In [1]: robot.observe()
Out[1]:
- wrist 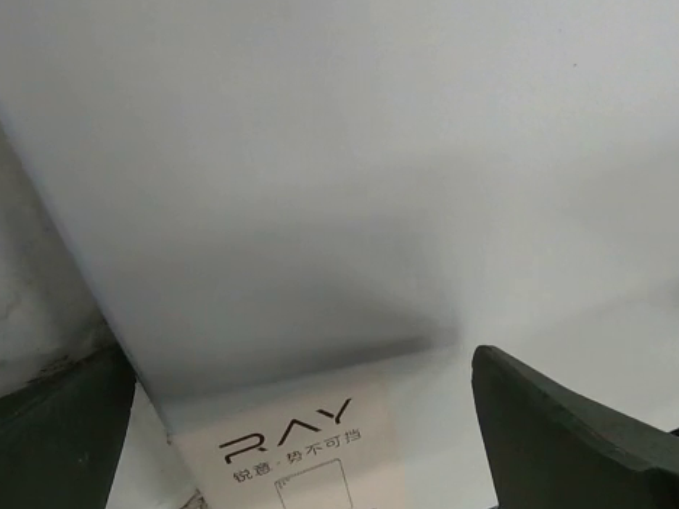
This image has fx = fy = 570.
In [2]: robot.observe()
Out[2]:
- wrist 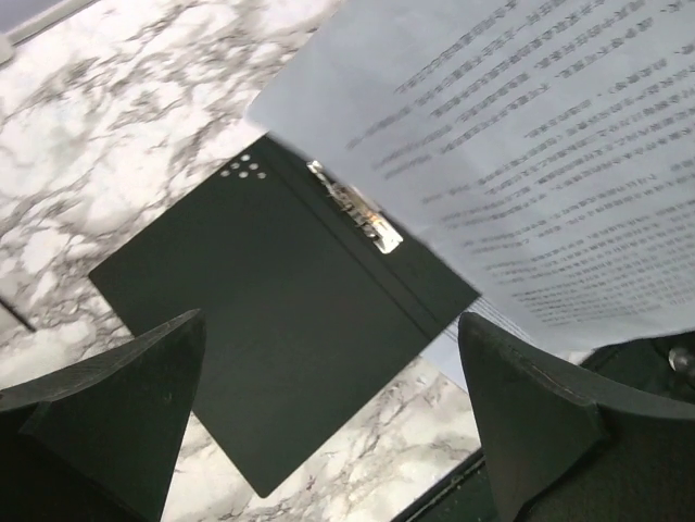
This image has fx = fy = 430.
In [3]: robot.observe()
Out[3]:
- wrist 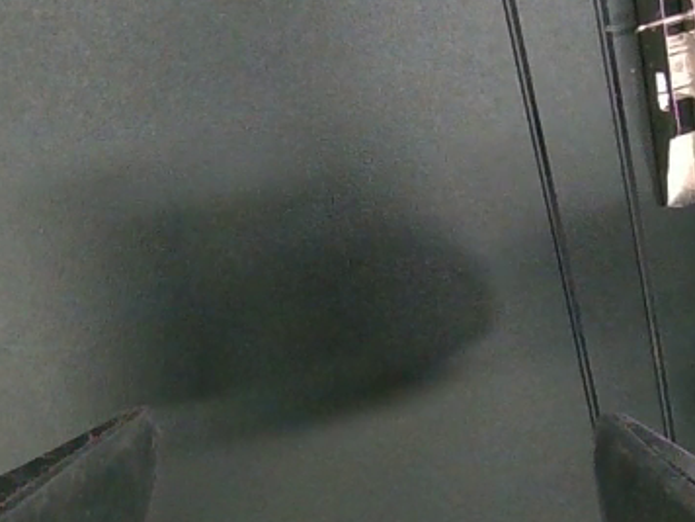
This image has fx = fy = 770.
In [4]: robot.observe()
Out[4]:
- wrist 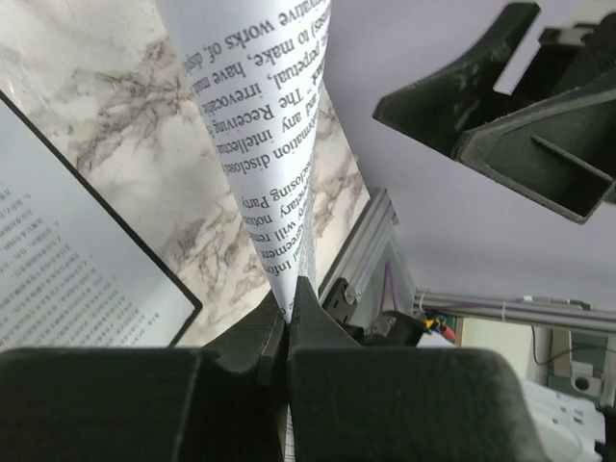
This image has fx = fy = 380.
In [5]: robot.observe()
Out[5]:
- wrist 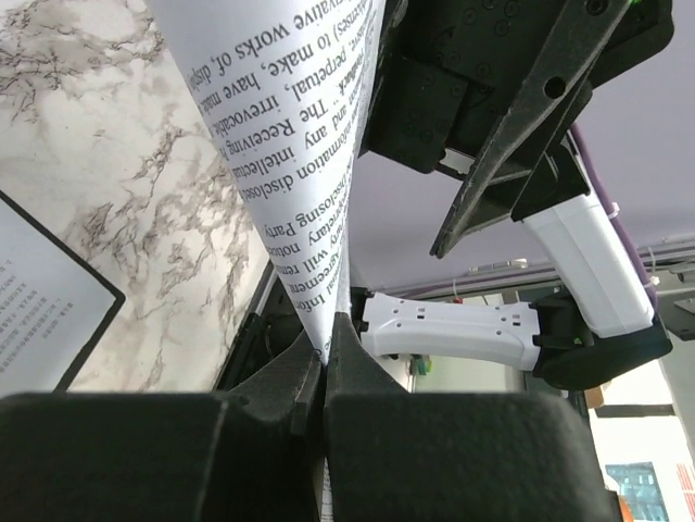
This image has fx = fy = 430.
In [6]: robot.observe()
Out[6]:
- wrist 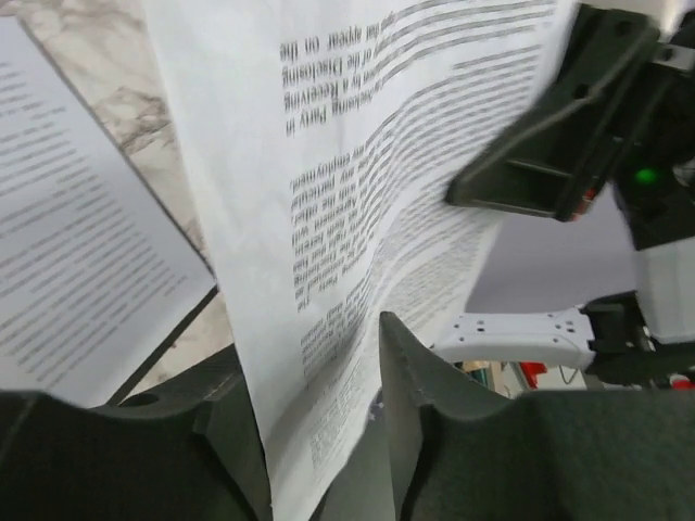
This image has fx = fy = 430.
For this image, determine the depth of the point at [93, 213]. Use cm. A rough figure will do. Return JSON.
{"estimate_cm": 38}
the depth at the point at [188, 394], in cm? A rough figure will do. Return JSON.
{"estimate_cm": 8}
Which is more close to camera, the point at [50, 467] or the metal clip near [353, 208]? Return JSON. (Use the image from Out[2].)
{"estimate": "point at [50, 467]"}
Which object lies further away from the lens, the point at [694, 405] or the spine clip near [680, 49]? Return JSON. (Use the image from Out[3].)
{"estimate": "point at [694, 405]"}
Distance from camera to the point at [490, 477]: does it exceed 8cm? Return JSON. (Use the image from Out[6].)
{"estimate": false}
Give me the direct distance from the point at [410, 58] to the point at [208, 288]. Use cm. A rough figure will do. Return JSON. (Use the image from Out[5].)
{"estimate_cm": 37}
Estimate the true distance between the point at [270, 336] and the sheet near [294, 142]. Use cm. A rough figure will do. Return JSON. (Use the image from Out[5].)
{"estimate_cm": 50}
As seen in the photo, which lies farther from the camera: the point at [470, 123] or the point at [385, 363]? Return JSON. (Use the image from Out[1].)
{"estimate": "point at [385, 363]"}
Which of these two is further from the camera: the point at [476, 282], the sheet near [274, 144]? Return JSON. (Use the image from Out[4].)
{"estimate": "point at [476, 282]"}
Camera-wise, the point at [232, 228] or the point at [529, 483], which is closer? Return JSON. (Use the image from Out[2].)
{"estimate": "point at [529, 483]"}
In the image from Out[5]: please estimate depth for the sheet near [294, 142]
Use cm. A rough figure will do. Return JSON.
{"estimate_cm": 7}
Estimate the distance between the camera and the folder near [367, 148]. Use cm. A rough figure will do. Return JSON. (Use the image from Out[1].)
{"estimate_cm": 13}
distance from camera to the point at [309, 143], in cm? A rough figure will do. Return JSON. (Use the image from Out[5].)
{"estimate_cm": 7}
